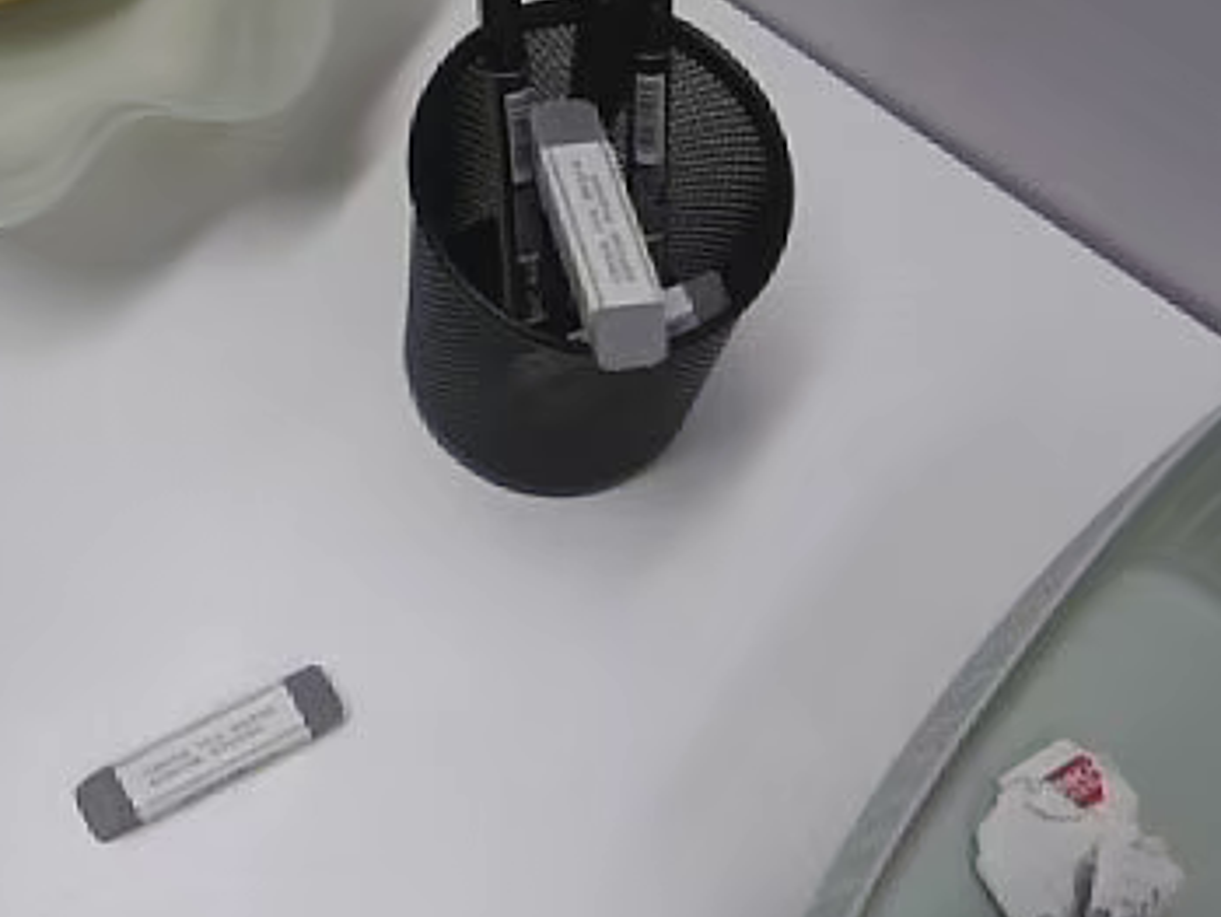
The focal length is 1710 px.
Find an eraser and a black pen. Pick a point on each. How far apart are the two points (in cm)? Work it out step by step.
Eraser: at (204, 757), depth ~ 40.2 cm
Black pen: at (523, 190), depth ~ 38.2 cm
Offset across the image ~ 14.8 cm
Depth offset = 40.2 - 38.2 = 2.0 cm
Distance = sqrt(offset across the image**2 + depth offset**2) = sqrt(14.8**2 + 2.0**2) = 14.9 cm
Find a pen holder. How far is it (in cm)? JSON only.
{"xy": [523, 407], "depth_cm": 38.9}
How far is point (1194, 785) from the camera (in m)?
0.45
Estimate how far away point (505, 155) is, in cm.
37.7
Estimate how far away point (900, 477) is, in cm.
45.6
